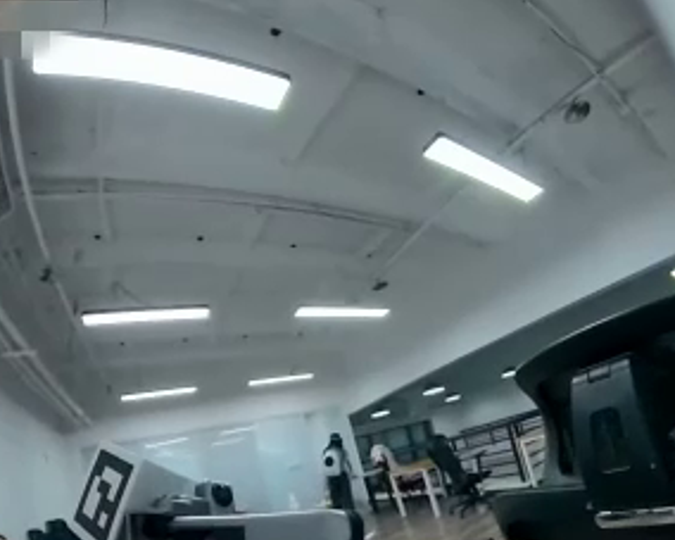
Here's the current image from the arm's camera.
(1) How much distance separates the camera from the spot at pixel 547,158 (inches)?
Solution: That's 133.5 inches.
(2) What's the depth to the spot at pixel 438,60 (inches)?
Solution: Somewhere near 100.0 inches.
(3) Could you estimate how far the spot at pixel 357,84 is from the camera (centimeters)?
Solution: Close to 282.3 centimeters.
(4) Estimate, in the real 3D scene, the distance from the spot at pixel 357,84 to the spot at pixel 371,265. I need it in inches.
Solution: I'd say 109.1 inches.
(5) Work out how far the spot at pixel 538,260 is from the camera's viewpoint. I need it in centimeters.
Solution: Around 408.7 centimeters.
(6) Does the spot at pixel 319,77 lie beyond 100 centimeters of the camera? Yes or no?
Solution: yes
